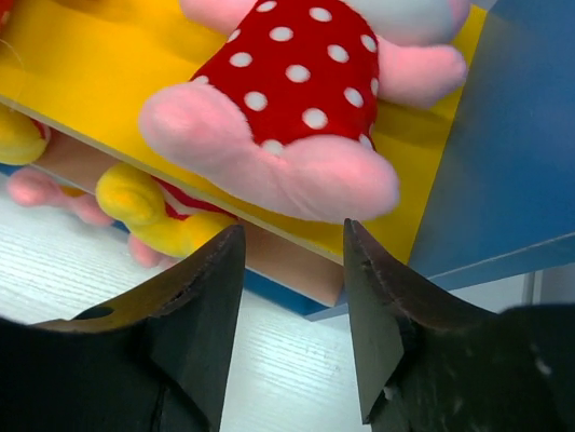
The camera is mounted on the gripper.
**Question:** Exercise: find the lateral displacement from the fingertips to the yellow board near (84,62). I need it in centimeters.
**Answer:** 11.0 to the left

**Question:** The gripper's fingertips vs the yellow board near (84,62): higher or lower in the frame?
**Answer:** Lower.

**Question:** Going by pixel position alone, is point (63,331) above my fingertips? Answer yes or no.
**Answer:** No.

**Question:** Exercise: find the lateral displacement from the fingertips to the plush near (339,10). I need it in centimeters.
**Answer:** 2.0 to the right

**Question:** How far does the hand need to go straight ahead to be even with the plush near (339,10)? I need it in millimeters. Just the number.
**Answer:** 100

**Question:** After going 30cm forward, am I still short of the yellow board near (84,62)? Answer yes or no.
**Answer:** No.

